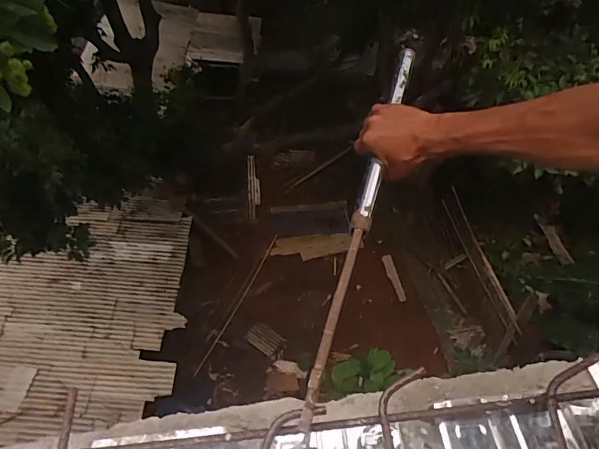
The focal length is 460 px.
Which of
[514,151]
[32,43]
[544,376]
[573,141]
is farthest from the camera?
[32,43]

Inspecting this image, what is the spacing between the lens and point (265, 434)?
0.429 meters

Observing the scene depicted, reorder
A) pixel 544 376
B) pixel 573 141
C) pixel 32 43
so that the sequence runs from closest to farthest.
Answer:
pixel 573 141, pixel 544 376, pixel 32 43

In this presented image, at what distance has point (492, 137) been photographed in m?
0.490

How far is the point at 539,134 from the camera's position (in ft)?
1.475

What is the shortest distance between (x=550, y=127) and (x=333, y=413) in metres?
0.374

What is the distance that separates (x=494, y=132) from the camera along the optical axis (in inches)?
19.18

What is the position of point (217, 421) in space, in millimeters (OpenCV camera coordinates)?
(-90, 215, 501)

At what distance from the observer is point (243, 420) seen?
508 millimetres

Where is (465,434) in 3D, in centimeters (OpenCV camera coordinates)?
(16.3, 20.6, 45.1)

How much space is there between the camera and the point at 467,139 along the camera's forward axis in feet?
1.672

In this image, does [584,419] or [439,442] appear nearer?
[439,442]

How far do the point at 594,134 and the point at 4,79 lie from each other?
1.184m

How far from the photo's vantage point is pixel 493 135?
19.23 inches

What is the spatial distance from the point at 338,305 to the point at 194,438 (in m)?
0.187

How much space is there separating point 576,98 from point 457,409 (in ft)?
1.043

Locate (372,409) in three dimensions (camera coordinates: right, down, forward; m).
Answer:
(0.082, 0.206, 0.512)

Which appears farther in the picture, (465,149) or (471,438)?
(465,149)

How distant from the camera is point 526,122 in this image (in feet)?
1.516

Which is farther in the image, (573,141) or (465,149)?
(465,149)

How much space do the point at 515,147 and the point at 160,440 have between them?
0.457m

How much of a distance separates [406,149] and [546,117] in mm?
166

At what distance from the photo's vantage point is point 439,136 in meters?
0.539
